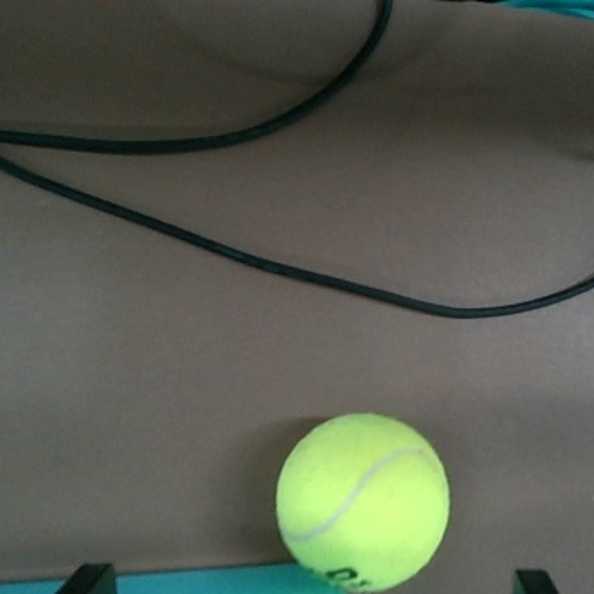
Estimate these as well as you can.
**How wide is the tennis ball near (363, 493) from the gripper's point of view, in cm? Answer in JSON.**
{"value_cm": 6.5}

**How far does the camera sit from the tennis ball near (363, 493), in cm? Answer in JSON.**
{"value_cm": 24.2}

